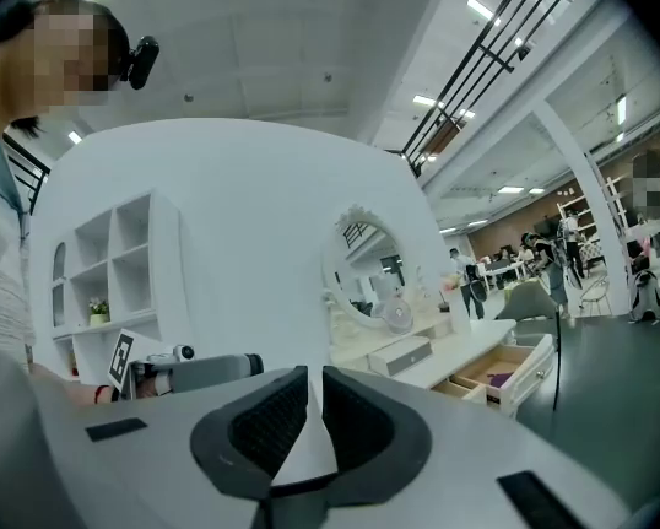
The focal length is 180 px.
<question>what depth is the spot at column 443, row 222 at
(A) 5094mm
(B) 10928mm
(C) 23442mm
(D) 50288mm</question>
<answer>(A) 5094mm</answer>
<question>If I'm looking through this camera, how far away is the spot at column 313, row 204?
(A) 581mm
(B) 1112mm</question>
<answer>(B) 1112mm</answer>
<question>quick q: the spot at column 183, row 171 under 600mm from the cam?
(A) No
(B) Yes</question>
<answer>(A) No</answer>
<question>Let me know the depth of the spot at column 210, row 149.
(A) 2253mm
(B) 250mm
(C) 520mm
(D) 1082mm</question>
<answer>(D) 1082mm</answer>
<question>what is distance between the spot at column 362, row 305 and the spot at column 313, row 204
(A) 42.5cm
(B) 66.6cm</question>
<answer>(B) 66.6cm</answer>
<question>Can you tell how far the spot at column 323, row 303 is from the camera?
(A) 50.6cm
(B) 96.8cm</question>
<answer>(B) 96.8cm</answer>
